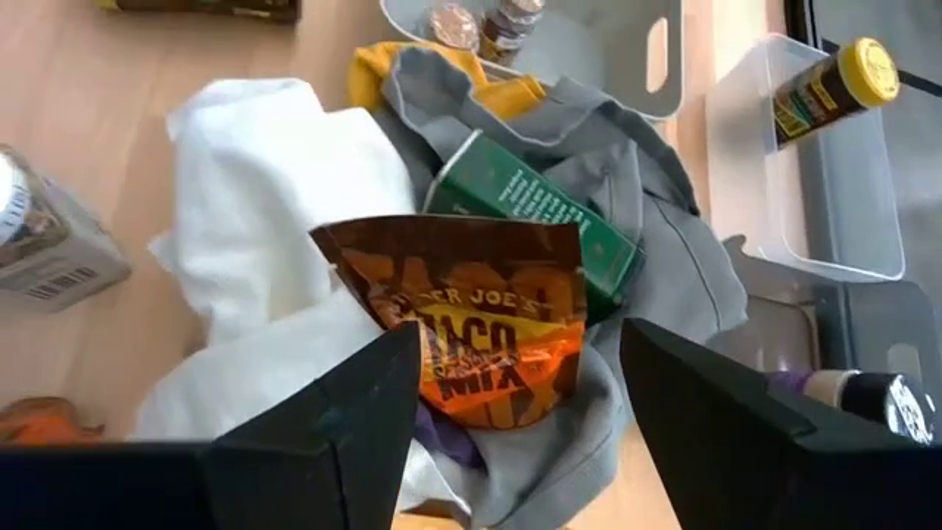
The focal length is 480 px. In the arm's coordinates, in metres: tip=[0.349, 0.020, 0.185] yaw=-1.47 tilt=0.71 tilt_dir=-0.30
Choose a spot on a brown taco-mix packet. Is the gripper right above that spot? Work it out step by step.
Brown taco-mix packet: pixel (479, 318)
Spot straight below the gripper: (445, 365)
Offset right in the image ≈ 0.004 m
Offset up in the image ≈ 0.013 m
Image right, in the arm's axes = (cos(yaw), sin(yaw)) = (cos(-1.47), sin(-1.47)) = (0.101, -0.995)
Image up, in the arm's axes = (-sin(yaw), cos(yaw)) = (0.995, 0.101)
Move = offset right · image right + offset up · image up = 0.004 · (0.101, -0.995) + 0.013 · (0.995, 0.101) = (0.013, -0.003) m
New position = tip + move = (0.349, 0.020) + (0.013, -0.003) = (0.362, 0.017) m
Length of the move = √(0.013² + (-0.003)²) = 0.013 m
Lined up (within 0.02 m)? 0.013 < 0.02, so yes
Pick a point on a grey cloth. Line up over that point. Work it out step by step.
Grey cloth: pixel (683, 271)
Spot straight below the gripper: (445, 365)
Offset right in the image ≈ 0.105 m
Offset up in the image ≈ 0.043 m
Image right, in the arm's axes = (cos(yaw), sin(yaw)) = (cos(-1.47), sin(-1.47)) = (0.101, -0.995)
Image up, in the arm's axes = (-sin(yaw), cos(yaw)) = (0.995, 0.101)
Move = offset right · image right + offset up · image up = 0.105 · (0.101, -0.995) + 0.043 · (0.995, 0.101) = (0.053, -0.100) m
New position = tip + move = (0.349, 0.020) + (0.053, -0.100) = (0.402, -0.080) m
Length of the move = √(0.053² + (-0.100)²) = 0.113 m
Already lined up (within 0.02 m)? 0.113 ≥ 0.02, so no
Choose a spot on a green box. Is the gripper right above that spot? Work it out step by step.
Green box: pixel (537, 206)
Spot straight below the gripper: (445, 365)
Offset right in the image ≈ 0.031 m
Offset up in the image ≈ 0.058 m
Image right, in the arm's axes = (cos(yaw), sin(yaw)) = (cos(-1.47), sin(-1.47)) = (0.101, -0.995)
Image up, in the arm's axes = (-sin(yaw), cos(yaw)) = (0.995, 0.101)
Move = offset right · image right + offset up · image up = 0.031 · (0.101, -0.995) + 0.058 · (0.995, 0.101) = (0.061, -0.025) m
New position = tip + move = (0.349, 0.020) + (0.061, -0.025) = (0.410, -0.005) m
Length of the move = √(0.061² + (-0.025)²) = 0.066 m
Lined up (within 0.02 m)? 0.066 ≥ 0.02, so no
